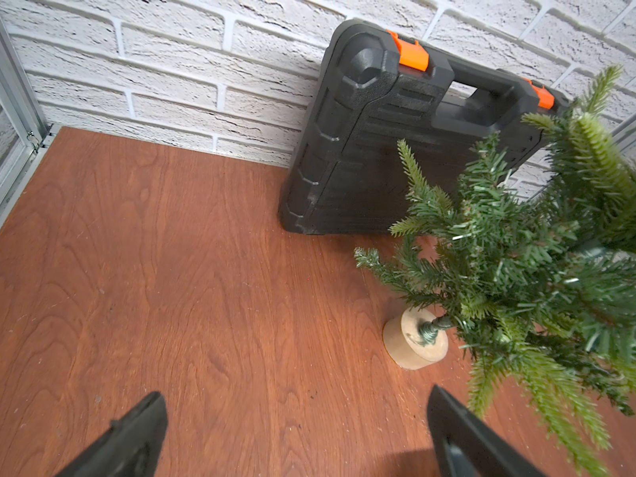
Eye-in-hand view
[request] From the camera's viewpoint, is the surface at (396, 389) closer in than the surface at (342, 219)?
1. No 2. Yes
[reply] 2. Yes
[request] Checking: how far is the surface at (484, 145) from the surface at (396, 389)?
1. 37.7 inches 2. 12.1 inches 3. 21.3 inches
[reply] 2. 12.1 inches
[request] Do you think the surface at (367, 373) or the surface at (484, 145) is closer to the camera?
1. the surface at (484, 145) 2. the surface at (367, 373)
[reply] 1. the surface at (484, 145)
